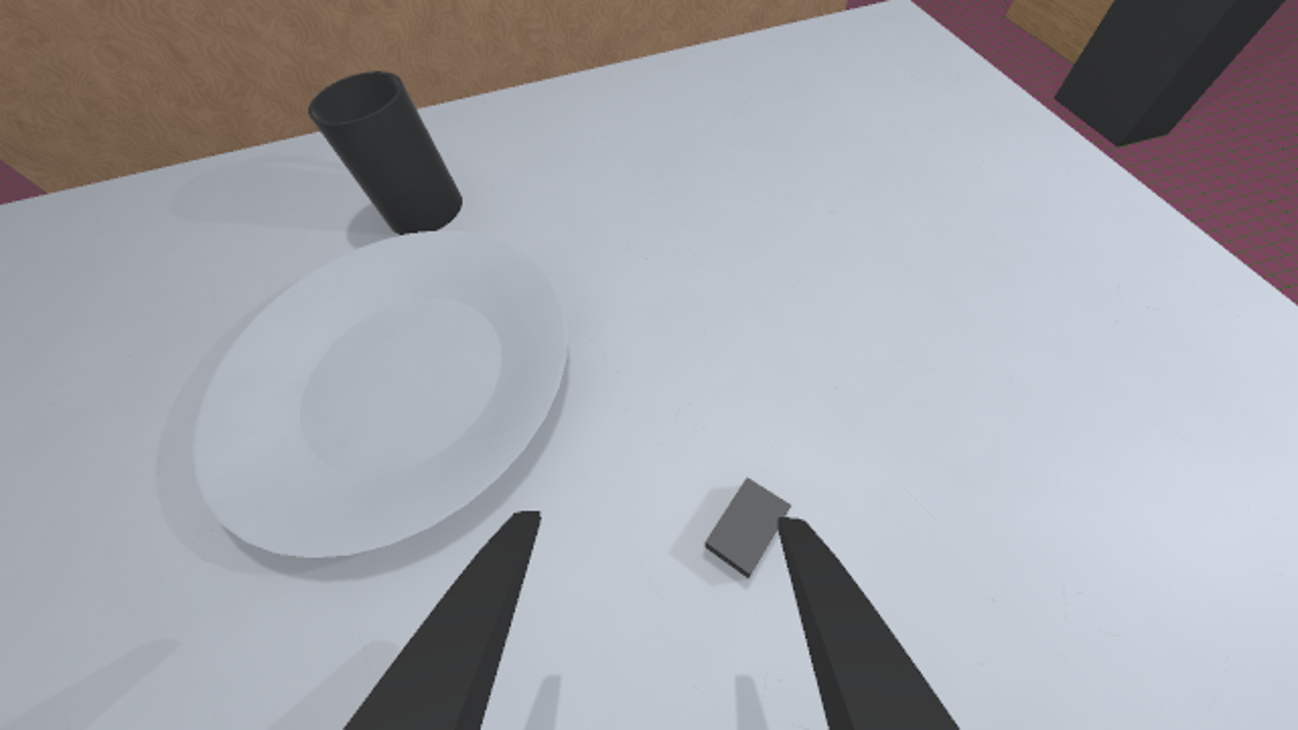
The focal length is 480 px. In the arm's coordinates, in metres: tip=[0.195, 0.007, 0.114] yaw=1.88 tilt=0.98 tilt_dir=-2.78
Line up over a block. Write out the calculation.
Block: pixel (747, 528)
Going straight down, the gripper lands at: (676, 574)
Gap right in the image ≈ 0.038 m
Gap up in the image ≈ 0.021 m
Image right, in the arm's axes = (cos(yaw), sin(yaw)) = (cos(1.88), sin(1.88)) = (-0.304, 0.953)
Image up, in the arm's axes = (-sin(yaw), cos(yaw)) = (-0.953, -0.304)
Move = gap right × image right + gap up × image up = 0.038 × (-0.304, 0.953) + 0.021 × (-0.953, -0.304) = (-0.032, 0.030) m
Goal = tip + move = (0.195, 0.007) + (-0.032, 0.030) = (0.163, 0.037) m
Distance to move = √((-0.032)² + 0.030²) = 0.044 m
Lined up before the move (within 0.02 m)? 0.044 ≥ 0.02, so no
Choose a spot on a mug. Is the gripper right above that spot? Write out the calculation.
Mug: pixel (388, 151)
Going straight down, the gripper lands at: (676, 574)
Gap right in the image ≈ -0.212 m
Gap up in the image ≈ 0.282 m
Image right, in the arm's axes = (cos(yaw), sin(yaw)) = (cos(1.88), sin(1.88)) = (-0.304, 0.953)
Image up, in the arm's axes = (-sin(yaw), cos(yaw)) = (-0.953, -0.304)
Move = gap right × image right + gap up × image up = -0.212 × (-0.304, 0.953) + 0.282 × (-0.953, -0.304) = (-0.204, -0.288) m
Goal = tip + move = (0.195, 0.007) + (-0.204, -0.288) = (-0.009, -0.281) m
Distance to move = √((-0.204)² + (-0.288)²) = 0.353 m
Lined up (within 0.02 m)? 0.353 ≥ 0.02, so no
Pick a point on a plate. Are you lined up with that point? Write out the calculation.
Plate: pixel (380, 394)
Going straight down, the gripper lands at: (676, 574)
Gap right in the image ≈ -0.207 m
Gap up in the image ≈ 0.114 m
Image right, in the arm's axes = (cos(yaw), sin(yaw)) = (cos(1.88), sin(1.88)) = (-0.304, 0.953)
Image up, in the arm's axes = (-sin(yaw), cos(yaw)) = (-0.953, -0.304)
Move = gap right × image right + gap up × image up = -0.207 × (-0.304, 0.953) + 0.114 × (-0.953, -0.304) = (-0.046, -0.232) m
Goal = tip + move = (0.195, 0.007) + (-0.046, -0.232) = (0.149, -0.225) m
Distance to move = √((-0.046)² + (-0.232)²) = 0.237 m
Lined up (within 0.02 m)? 0.237 ≥ 0.02, so no
